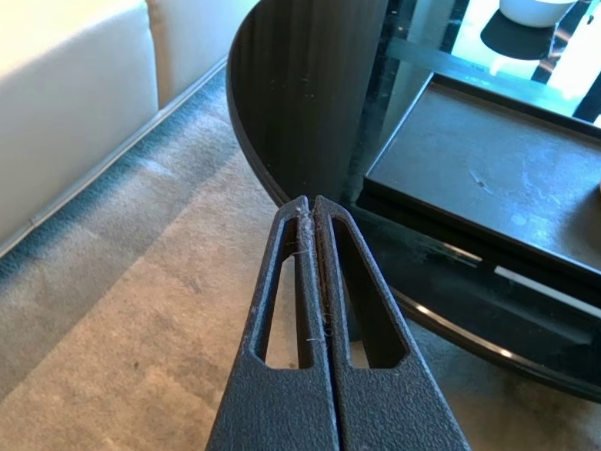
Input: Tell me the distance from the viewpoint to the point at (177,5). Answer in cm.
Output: About 98.5 centimetres from the camera.
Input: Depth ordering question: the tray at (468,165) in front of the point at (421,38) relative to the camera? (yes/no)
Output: Yes
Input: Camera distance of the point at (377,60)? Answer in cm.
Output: It's about 72.9 centimetres away.
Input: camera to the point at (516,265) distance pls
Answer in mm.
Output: About 491 millimetres.
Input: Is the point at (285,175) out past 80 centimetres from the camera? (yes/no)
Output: No
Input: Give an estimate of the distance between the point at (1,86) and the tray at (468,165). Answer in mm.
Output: 628 millimetres or so.
